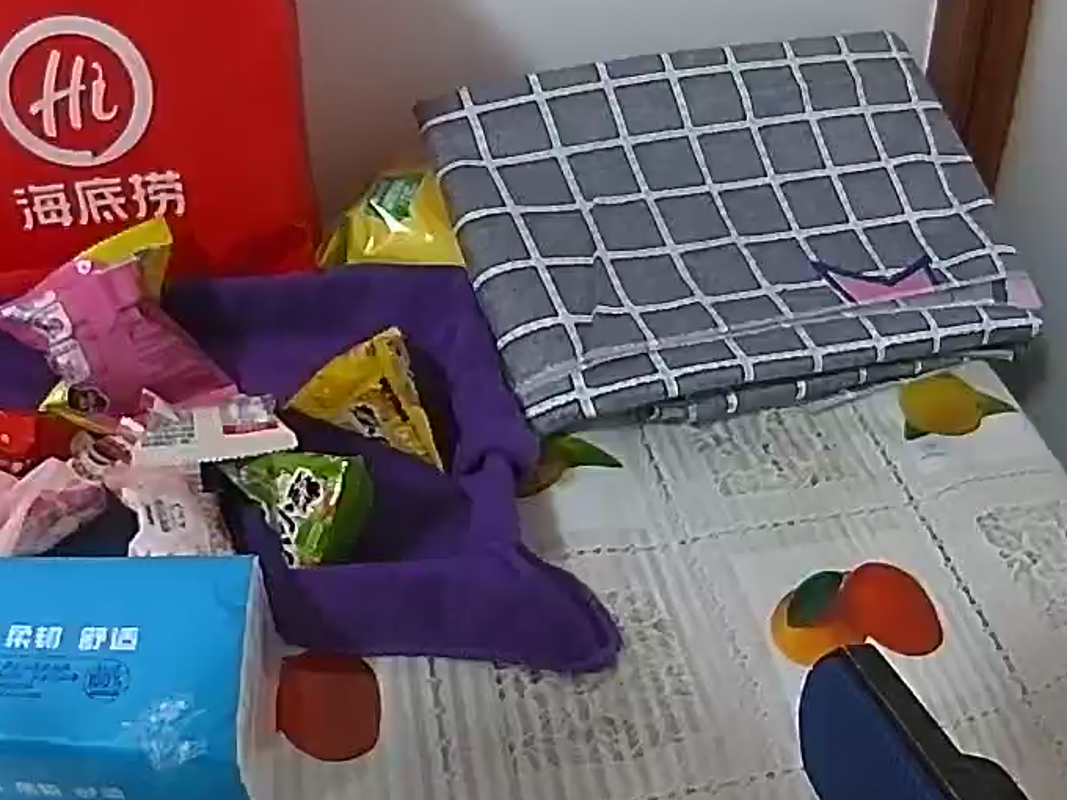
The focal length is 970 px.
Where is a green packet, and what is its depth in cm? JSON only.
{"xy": [316, 502], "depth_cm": 37.8}
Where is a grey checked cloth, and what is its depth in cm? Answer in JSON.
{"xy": [708, 232], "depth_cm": 52.2}
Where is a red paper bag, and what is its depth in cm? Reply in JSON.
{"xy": [72, 21], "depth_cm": 42.7}
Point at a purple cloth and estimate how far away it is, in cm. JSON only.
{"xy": [438, 573], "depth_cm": 36.3}
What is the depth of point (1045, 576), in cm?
37.0
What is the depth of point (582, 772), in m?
0.329
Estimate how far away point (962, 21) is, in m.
0.570
